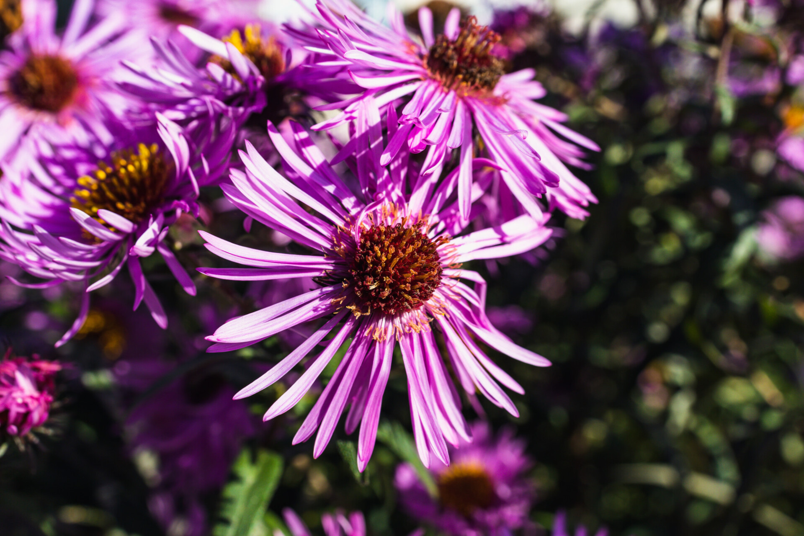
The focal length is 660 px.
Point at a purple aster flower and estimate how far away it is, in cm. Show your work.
Location: (372, 286)
Edges: (269, 125), (469, 437)
Apparent size = √((469 − 269)² + (437 − 125)²) = 371 px
Real size ≈ 3.8 cm
Distance = focal length × real size ÷ apparent size = 660 × 3.8 ÷ 371 = 6.8 cm
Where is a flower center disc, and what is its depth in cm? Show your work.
Location: (394, 268)
Edges: (353, 306), (444, 237)
Apparent size = √((444 − 353)² + (306 − 237)²) = 114 px
Real size ≈ 1.2 cm
Distance = focal length × real size ÷ apparent size = 660 × 1.2 ÷ 114 = 6.9 cm
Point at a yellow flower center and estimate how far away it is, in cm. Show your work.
Location: (125, 185)
Edges: (74, 207), (172, 164)
Apparent size = √((172 − 74)² + (207 − 164)²) = 107 px
Real size ≈ 1.3 cm
Distance = focal length × real size ÷ apparent size = 660 × 1.3 ÷ 107 = 8.0 cm
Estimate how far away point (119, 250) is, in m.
0.071
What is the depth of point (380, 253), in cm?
6.9
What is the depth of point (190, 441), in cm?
9.4
